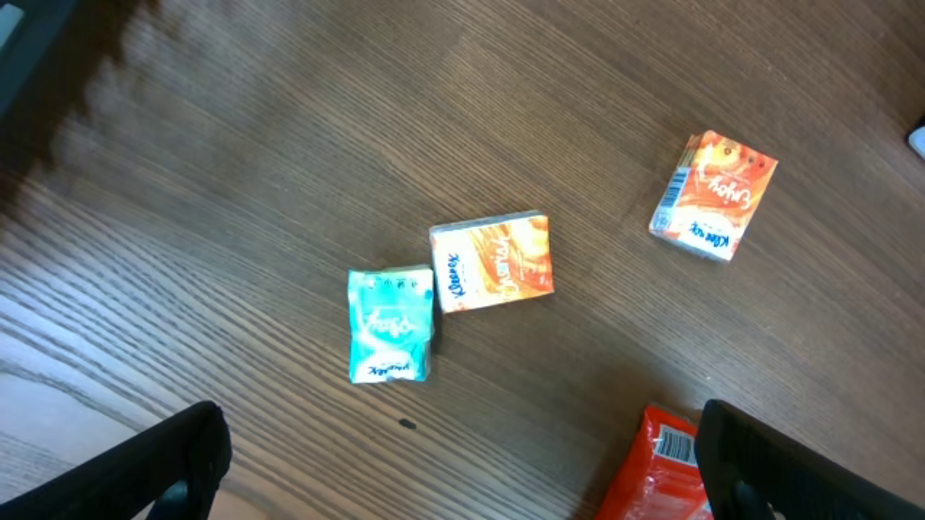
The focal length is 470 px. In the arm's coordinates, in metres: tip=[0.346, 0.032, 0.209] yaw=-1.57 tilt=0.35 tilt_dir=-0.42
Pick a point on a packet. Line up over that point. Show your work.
Packet: pixel (390, 295)
Where the gripper would land: (416, 274)
Gap right in the image: about -0.015 m
Gap up in the image: about -0.012 m
Image right, in the arm's axes = (cos(yaw), sin(yaw)) = (cos(-1.57), sin(-1.57)) = (0.001, -1.000)
Image up, in the arm's axes = (-sin(yaw), cos(yaw)) = (1.000, 0.001)
Move = gap right * image right + gap up * image up = -0.015 * (0.001, -1.000) + (-0.012) * (1.000, 0.001) = (-0.012, 0.015) m
Target = tip + move = (0.346, 0.032) + (-0.012, 0.015) = (0.334, 0.047) m
Distance to move = sqrt((-0.012)^2 + 0.015^2) = 0.019 m
Lined up before the move (within 0.02 m)? 0.019 < 0.02, so yes
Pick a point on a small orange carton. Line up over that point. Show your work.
Small orange carton: pixel (720, 178)
Where the gripper would land: (416, 274)
Gap right in the image: about 0.194 m
Gap up in the image: about 0.059 m
Image right, in the arm's axes = (cos(yaw), sin(yaw)) = (cos(-1.57), sin(-1.57)) = (0.001, -1.000)
Image up, in the arm's axes = (-sin(yaw), cos(yaw)) = (1.000, 0.001)
Move = gap right * image right + gap up * image up = 0.194 * (0.001, -1.000) + 0.059 * (1.000, 0.001) = (0.059, -0.194) m
Target = tip + move = (0.346, 0.032) + (0.059, -0.194) = (0.405, -0.162) m
Distance to move = sqrt(0.059^2 + (-0.194)^2) = 0.203 m
Lined up before the move (within 0.02 m)? 0.203 >= 0.02, so no
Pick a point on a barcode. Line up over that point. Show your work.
Barcode: pixel (675, 442)
Where the gripper would land: (416, 274)
Gap right in the image: about 0.180 m
Gap up in the image: about -0.123 m
Image right, in the arm's axes = (cos(yaw), sin(yaw)) = (cos(-1.57), sin(-1.57)) = (0.001, -1.000)
Image up, in the arm's axes = (-sin(yaw), cos(yaw)) = (1.000, 0.001)
Move = gap right * image right + gap up * image up = 0.180 * (0.001, -1.000) + (-0.123) * (1.000, 0.001) = (-0.123, -0.180) m
Target = tip + move = (0.346, 0.032) + (-0.123, -0.180) = (0.223, -0.148) m
Distance to move = sqrt((-0.123)^2 + (-0.180)^2) = 0.218 m
Lined up before the move (within 0.02 m)? 0.218 >= 0.02, so no
